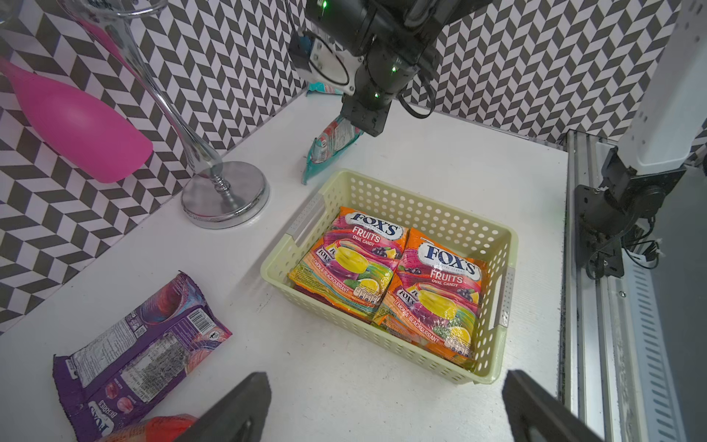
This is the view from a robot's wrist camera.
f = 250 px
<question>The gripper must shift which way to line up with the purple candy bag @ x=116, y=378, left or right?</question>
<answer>left</answer>
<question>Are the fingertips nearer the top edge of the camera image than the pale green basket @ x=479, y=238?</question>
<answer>no</answer>
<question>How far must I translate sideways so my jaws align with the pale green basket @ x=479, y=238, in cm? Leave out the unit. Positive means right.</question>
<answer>+16.4</answer>
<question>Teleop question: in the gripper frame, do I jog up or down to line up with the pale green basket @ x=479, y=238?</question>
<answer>down</answer>
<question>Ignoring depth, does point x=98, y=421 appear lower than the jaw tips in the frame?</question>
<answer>yes</answer>
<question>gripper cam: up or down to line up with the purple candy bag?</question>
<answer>down</answer>
